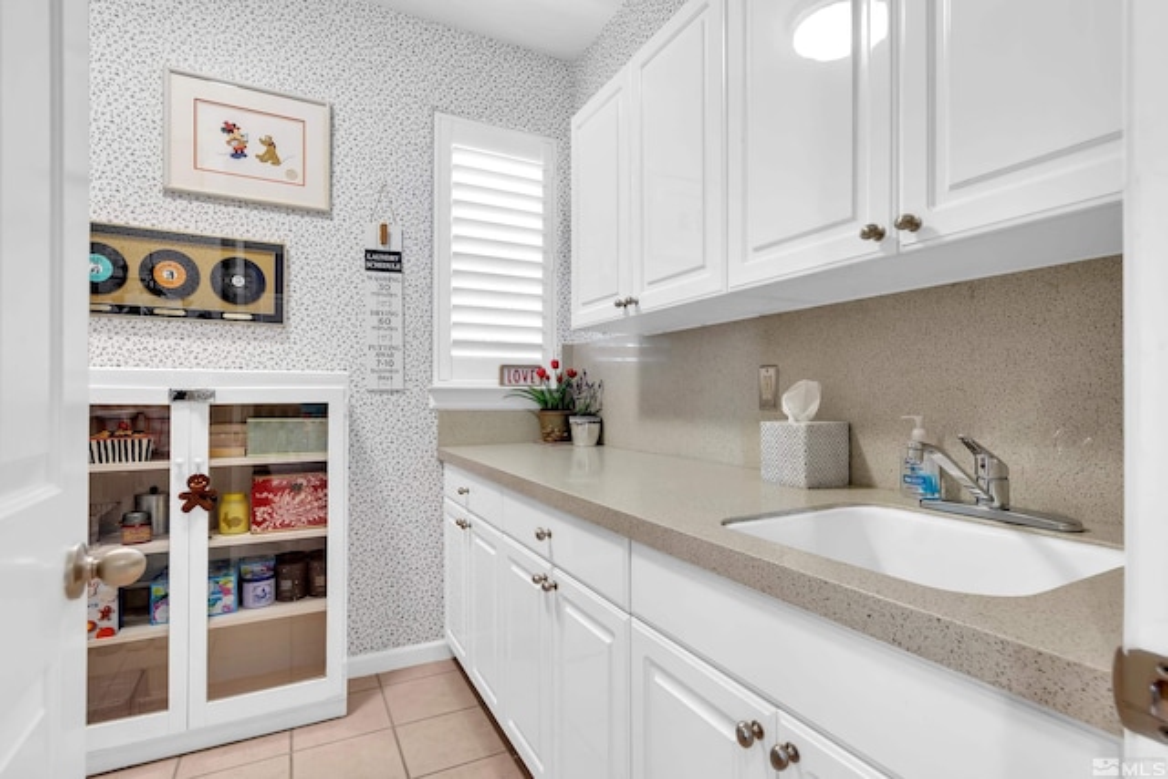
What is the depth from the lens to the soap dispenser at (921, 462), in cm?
121.9
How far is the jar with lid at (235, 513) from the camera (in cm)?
194.8
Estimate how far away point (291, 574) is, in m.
2.044
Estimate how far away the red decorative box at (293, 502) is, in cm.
201.8
